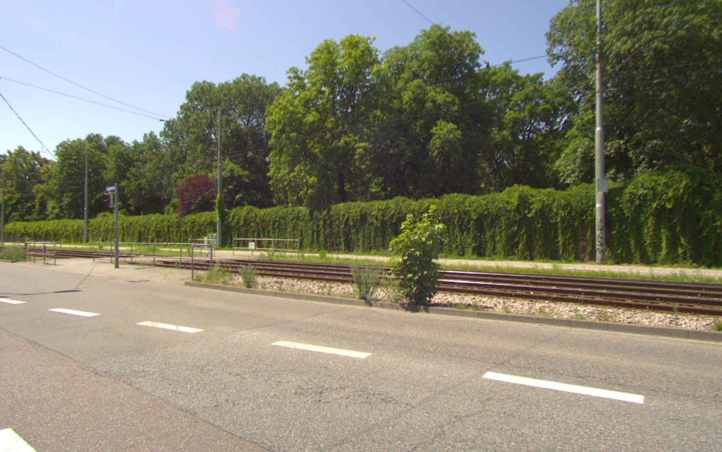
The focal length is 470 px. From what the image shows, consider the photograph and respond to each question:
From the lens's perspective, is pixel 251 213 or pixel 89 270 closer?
pixel 89 270

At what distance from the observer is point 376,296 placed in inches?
408

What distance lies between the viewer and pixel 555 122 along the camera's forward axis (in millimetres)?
44208

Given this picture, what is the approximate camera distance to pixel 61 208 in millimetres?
62135

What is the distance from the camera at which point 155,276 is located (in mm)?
16321

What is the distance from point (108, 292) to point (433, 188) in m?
22.3

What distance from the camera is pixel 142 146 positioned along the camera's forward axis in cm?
6241

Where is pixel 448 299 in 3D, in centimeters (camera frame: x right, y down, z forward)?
(190, 156, 1055)

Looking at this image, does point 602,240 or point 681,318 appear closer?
point 681,318

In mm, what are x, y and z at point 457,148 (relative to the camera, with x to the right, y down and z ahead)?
(6003, -4708, 29995)

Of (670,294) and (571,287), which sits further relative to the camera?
(571,287)

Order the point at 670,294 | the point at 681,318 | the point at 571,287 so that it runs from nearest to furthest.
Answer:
the point at 681,318
the point at 670,294
the point at 571,287

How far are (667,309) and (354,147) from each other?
75.6 ft

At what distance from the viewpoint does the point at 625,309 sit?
9.13 m

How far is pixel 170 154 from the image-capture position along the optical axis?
5162 cm

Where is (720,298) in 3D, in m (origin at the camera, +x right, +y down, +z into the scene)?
(8.16, 1.60, 11.26)

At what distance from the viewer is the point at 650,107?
20.4 m

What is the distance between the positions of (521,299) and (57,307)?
10.1m

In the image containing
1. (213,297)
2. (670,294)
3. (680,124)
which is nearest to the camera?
(213,297)

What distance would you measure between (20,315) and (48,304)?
4.26 feet

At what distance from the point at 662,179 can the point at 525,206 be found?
5.17m

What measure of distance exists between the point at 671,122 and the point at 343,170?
18589mm

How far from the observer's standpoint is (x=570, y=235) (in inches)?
808
